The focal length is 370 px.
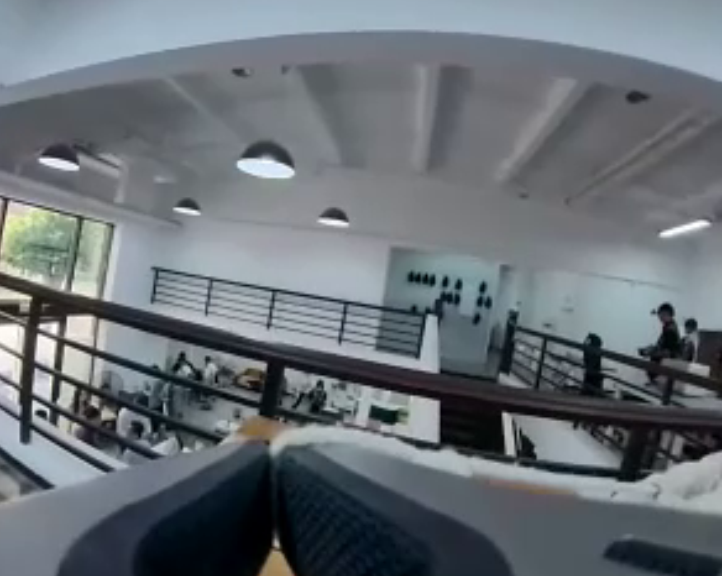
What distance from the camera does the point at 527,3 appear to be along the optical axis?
1138mm

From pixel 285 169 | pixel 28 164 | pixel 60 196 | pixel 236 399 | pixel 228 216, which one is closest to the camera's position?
pixel 236 399

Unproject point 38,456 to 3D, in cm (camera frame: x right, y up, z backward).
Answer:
(-159.8, -92.1, -138.1)

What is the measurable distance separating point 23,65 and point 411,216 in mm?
6534

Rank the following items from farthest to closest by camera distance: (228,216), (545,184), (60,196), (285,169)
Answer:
(228,216) > (545,184) > (60,196) > (285,169)

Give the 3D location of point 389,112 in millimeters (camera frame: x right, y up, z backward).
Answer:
(462, 2422, -4935)

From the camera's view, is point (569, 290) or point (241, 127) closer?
point (241, 127)

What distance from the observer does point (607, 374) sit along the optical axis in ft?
13.26

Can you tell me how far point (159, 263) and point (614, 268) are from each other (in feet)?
31.15

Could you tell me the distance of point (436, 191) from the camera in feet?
23.56

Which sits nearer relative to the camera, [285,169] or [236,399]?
[236,399]

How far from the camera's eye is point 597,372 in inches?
158.26

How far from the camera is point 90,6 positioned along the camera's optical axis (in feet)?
4.53

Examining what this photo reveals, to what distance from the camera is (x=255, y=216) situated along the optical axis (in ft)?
24.23

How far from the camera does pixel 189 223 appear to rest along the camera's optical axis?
749.8 centimetres

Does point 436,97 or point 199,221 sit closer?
point 436,97

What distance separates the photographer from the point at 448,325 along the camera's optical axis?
7.76 m

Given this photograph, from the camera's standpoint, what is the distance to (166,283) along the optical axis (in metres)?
7.58

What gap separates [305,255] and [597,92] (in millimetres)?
5584

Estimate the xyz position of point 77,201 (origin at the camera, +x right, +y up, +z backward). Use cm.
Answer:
(-458.7, 141.5, -487.1)

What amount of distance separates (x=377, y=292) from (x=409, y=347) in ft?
4.08

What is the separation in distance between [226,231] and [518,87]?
598.0 cm

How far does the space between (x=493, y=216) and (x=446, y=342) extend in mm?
2655
